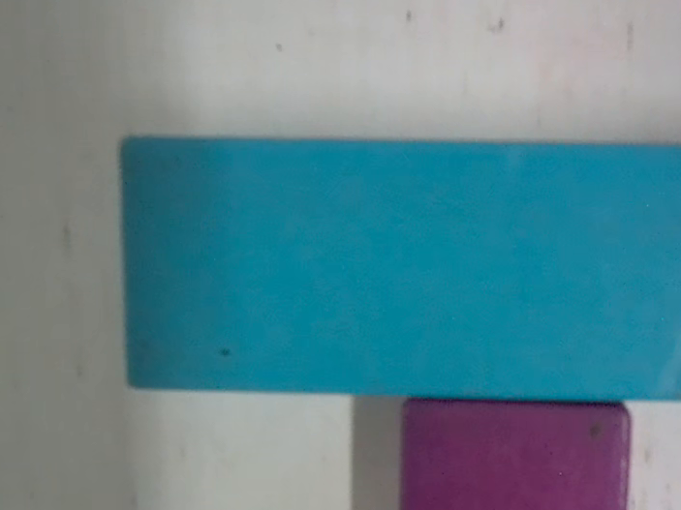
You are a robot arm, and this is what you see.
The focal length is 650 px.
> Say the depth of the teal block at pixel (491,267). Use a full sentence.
The teal block at pixel (491,267) lies at roughly 8 centimetres from the camera.
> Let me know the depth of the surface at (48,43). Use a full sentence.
From where the picture was taken, the surface at (48,43) is about 11 centimetres away.
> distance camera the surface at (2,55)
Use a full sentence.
In this image, the depth of the surface at (2,55) is roughly 11 centimetres.
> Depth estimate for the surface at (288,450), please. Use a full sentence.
The depth of the surface at (288,450) is 10 centimetres.
